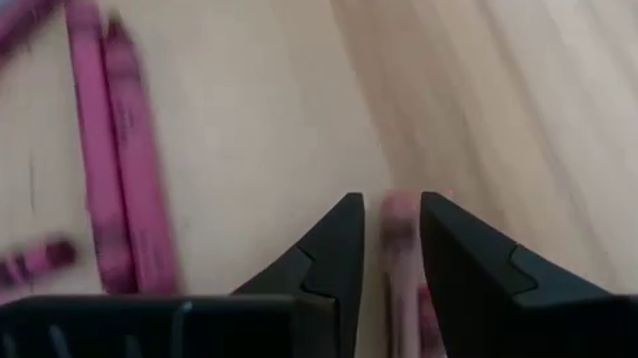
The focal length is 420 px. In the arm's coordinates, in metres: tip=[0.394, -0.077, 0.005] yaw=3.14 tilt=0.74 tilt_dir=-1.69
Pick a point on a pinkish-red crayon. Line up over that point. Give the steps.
Pinkish-red crayon: pixel (398, 223)
Where the gripper would land: (391, 213)
Offset right in the picture ≈ 0.002 m
Offset up in the picture ≈ -0.003 m
Picture right, in the arm's axes = (cos(yaw), sin(yaw)) = (cos(3.14), sin(3.14)) = (-1.000, 0.002)
Picture up, in the arm's axes = (-sin(yaw), cos(yaw)) = (-0.002, -1.000)
Move = offset right · picture right + offset up · picture up = 0.002 · (-1.000, 0.002) + (-0.003) · (-0.002, -1.000) = (-0.002, 0.003) m
Target = tip + move = (0.394, -0.077) + (-0.002, 0.003) = (0.392, -0.074) m
Distance to move = √((-0.002)² + 0.003²) = 0.004 m
Lined up already (within 0.02 m)? 0.004 < 0.02, so yes
